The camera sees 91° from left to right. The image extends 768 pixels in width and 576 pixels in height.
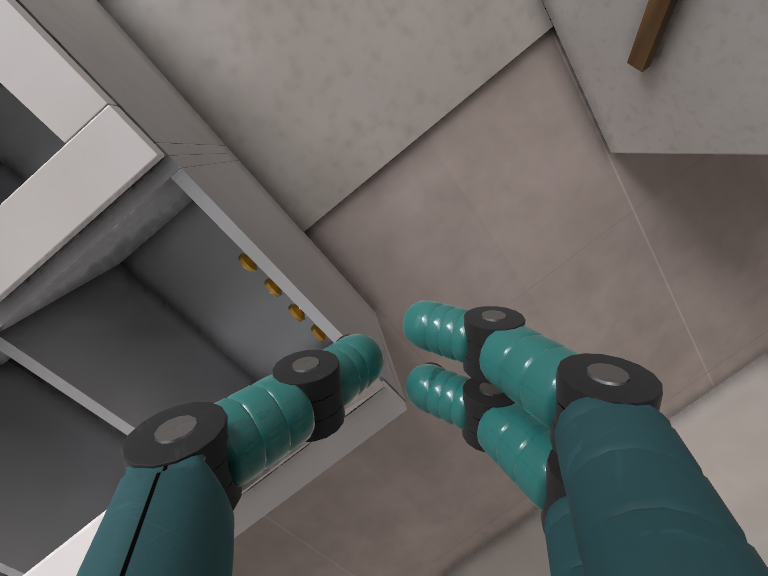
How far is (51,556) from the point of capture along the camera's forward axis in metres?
0.163

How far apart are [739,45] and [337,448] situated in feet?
2.407

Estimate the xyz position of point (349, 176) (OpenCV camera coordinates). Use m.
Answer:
(-0.067, -0.217, 0.732)

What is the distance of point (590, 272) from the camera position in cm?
90.9

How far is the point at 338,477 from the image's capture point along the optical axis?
3.285 feet

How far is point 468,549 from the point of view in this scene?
3.894ft

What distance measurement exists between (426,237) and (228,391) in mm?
511

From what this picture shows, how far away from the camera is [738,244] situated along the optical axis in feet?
3.123

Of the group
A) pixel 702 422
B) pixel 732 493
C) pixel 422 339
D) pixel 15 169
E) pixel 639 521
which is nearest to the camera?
pixel 639 521

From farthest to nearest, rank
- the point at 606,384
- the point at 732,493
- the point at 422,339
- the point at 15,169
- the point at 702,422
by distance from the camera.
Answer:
the point at 702,422, the point at 732,493, the point at 15,169, the point at 422,339, the point at 606,384

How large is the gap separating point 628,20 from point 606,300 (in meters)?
0.608

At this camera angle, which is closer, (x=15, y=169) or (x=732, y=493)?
(x=15, y=169)

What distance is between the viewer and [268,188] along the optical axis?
0.715 meters

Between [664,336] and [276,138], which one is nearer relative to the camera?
[276,138]

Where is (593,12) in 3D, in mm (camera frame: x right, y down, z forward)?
(338, -444, 606)

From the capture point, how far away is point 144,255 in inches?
28.37

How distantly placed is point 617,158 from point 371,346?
0.922 metres

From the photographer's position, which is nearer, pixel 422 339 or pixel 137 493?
pixel 137 493

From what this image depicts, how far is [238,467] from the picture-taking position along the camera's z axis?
0.266 ft

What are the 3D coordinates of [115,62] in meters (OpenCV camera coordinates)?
(-0.323, -0.271, 0.452)

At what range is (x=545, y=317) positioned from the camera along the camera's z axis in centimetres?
93.3

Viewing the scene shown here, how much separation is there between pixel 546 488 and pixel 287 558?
1268 millimetres

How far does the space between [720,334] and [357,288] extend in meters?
1.028
